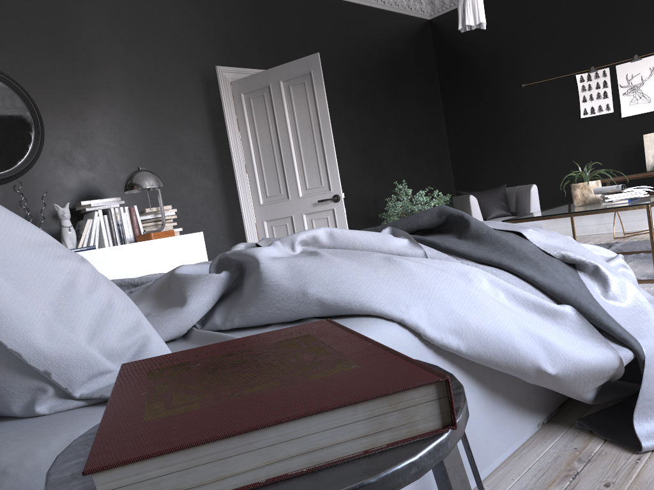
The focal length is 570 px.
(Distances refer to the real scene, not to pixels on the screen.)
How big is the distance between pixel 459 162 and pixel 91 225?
5914 mm

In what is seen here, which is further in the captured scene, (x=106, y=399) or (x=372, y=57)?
(x=372, y=57)

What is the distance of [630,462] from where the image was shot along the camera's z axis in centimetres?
165

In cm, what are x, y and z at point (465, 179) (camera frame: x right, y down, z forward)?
(213, -118, 871)

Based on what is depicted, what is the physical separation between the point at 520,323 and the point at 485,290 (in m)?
0.13

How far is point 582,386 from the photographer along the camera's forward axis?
5.59 ft

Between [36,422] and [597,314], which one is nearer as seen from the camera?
[36,422]

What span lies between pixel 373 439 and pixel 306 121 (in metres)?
5.34

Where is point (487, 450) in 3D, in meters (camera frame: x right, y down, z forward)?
(0.48, 0.58, 1.69)

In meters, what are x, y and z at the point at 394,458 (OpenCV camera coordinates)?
(0.05, 0.15, 0.42)

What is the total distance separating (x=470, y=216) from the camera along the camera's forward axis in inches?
78.2

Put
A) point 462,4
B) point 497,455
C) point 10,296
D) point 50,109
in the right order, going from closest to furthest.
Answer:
point 10,296 < point 497,455 < point 462,4 < point 50,109

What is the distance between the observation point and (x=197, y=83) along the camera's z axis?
18.4ft

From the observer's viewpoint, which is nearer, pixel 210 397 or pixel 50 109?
pixel 210 397

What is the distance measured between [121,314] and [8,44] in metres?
4.26

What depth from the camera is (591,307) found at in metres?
1.74

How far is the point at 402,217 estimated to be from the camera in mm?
7162

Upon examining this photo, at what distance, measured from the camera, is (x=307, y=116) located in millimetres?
5549

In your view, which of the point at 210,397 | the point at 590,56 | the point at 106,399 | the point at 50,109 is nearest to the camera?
the point at 210,397

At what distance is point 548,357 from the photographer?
5.27ft

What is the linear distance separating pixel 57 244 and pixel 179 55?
191 inches

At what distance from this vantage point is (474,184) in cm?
862

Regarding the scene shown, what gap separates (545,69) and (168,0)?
496cm
